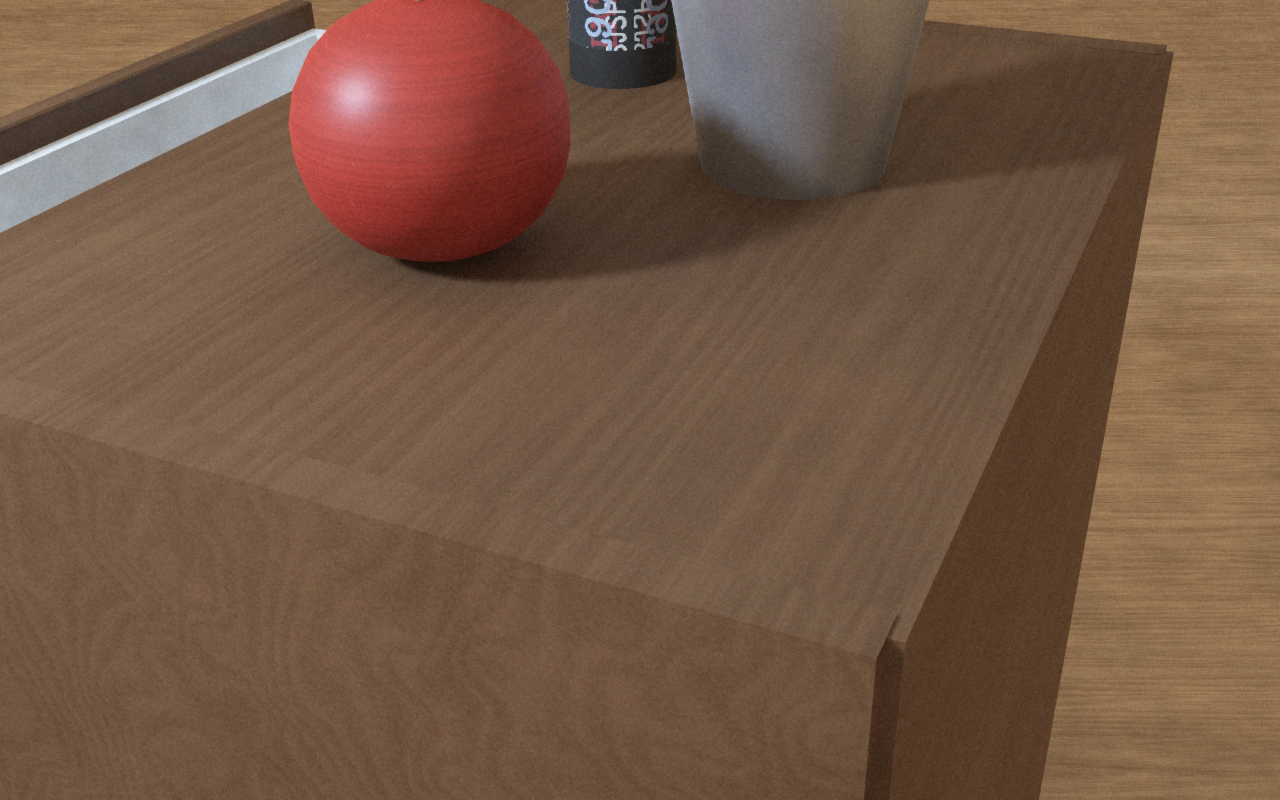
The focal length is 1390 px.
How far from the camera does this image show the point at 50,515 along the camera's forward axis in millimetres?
347

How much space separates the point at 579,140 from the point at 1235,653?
2.286 ft

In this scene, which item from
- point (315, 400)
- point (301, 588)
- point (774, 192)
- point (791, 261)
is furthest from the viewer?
point (774, 192)

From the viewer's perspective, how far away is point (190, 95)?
25.23 inches

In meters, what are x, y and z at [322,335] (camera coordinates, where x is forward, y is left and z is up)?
(0.368, 0.084, 0.017)

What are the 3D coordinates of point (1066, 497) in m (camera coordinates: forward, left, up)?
(0.529, -0.162, -0.037)

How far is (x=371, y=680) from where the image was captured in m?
0.323

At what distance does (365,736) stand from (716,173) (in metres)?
0.213

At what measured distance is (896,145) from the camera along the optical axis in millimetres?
480

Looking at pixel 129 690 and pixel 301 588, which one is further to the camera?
pixel 129 690

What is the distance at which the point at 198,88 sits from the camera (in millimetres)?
645

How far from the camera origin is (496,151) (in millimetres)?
366

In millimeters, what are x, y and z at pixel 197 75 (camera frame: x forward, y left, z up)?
(654, 208, 152)

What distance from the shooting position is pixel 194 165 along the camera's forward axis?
47.6cm

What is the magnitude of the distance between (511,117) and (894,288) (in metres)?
0.114

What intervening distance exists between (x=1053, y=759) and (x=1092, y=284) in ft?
1.709

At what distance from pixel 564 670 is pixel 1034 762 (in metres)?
0.455

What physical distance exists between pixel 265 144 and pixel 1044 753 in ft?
1.673

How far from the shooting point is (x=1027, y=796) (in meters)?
0.684

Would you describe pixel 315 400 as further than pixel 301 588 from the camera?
Yes

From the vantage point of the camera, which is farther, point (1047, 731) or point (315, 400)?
point (1047, 731)

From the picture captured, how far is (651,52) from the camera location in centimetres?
53.3

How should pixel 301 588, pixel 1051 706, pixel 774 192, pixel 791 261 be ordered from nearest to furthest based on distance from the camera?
pixel 301 588 < pixel 791 261 < pixel 774 192 < pixel 1051 706
